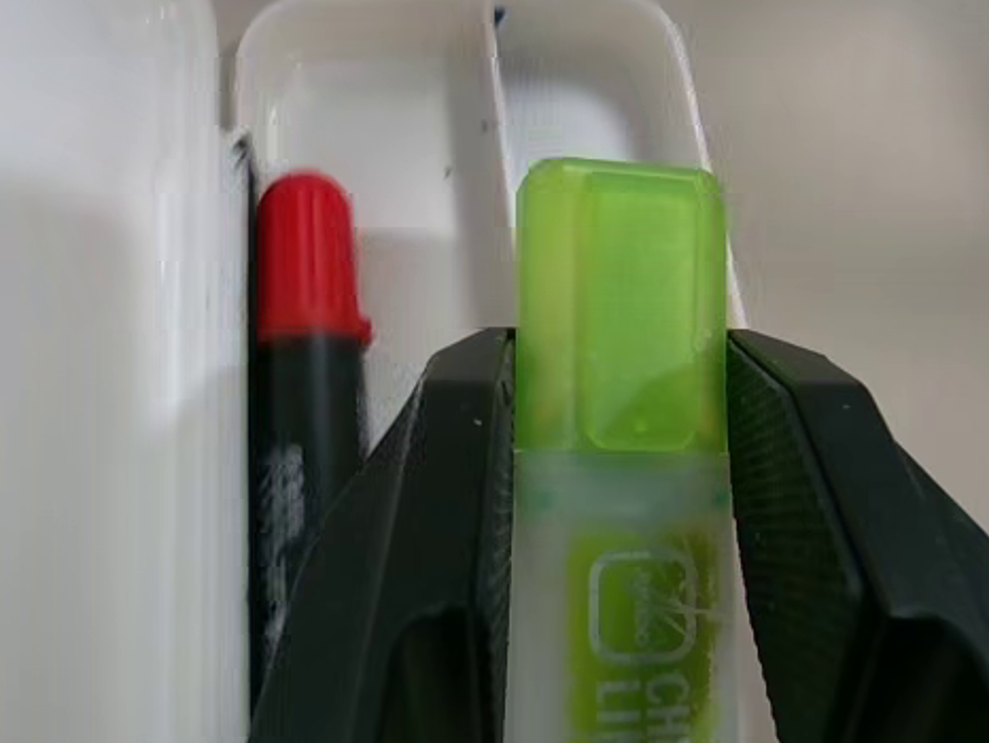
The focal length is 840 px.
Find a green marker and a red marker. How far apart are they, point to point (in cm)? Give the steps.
Green marker: at (620, 707), depth: about 8.2 cm
Red marker: at (310, 321), depth: about 13.6 cm
Gap across the image: about 5.9 cm
Depth gap = 13.6 - 8.2 = 5.4 cm
Straight-line distance = sqrt(gap across the image^2 + depth gap^2) = sqrt(5.9^2 + 5.4^2) = 8.0 cm
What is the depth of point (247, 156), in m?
0.152
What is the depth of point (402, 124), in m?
0.165
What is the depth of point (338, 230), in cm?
14.7
